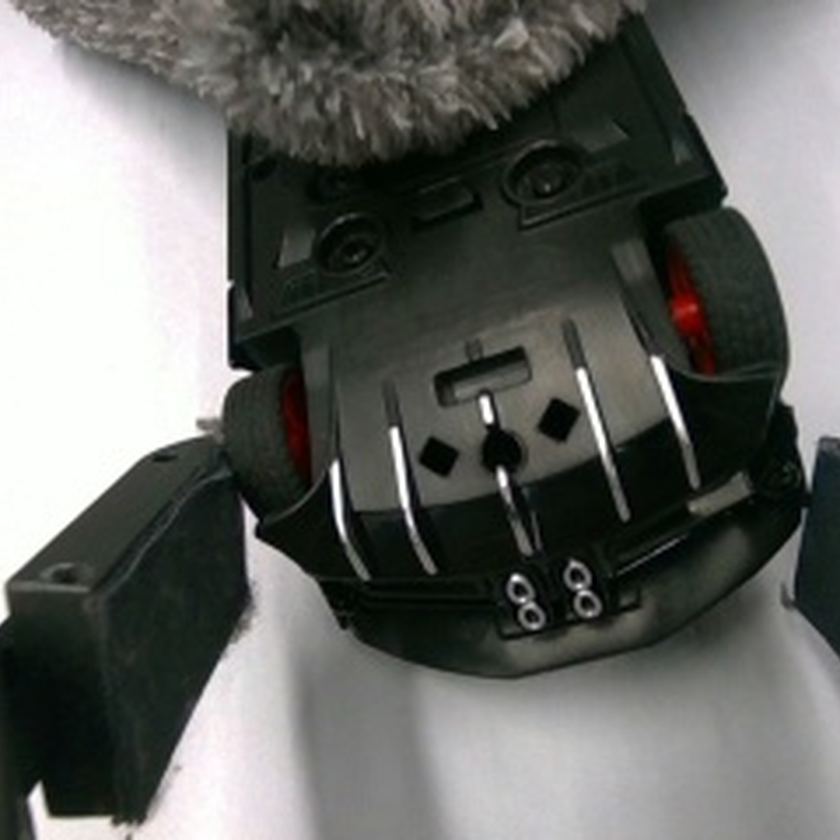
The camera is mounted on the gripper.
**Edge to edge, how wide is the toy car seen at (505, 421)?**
5.9 cm

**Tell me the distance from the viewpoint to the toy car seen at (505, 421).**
7.4 cm

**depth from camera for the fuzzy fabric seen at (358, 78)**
8.6 cm

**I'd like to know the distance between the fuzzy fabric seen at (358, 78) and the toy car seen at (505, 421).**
4.4 cm

